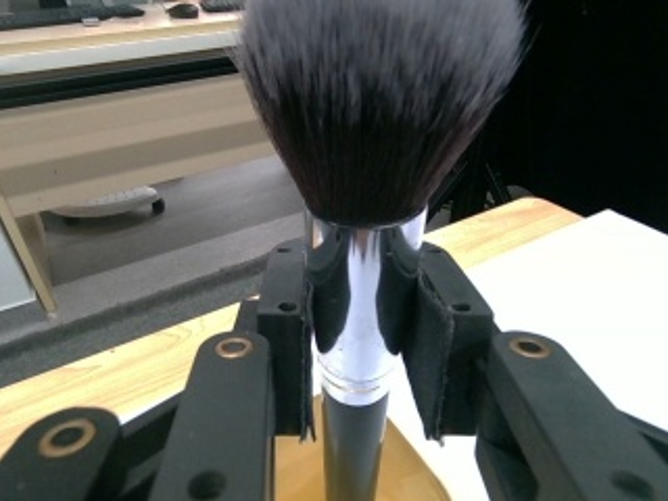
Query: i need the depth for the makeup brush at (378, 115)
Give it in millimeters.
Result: 65 millimeters
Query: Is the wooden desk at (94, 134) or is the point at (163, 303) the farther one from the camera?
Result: The point at (163, 303)
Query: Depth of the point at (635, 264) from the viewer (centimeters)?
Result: 47.8 centimeters
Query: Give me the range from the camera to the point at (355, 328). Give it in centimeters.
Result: 9.0 centimeters
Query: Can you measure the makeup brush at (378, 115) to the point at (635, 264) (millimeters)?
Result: 512 millimeters
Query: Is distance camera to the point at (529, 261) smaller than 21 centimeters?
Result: No
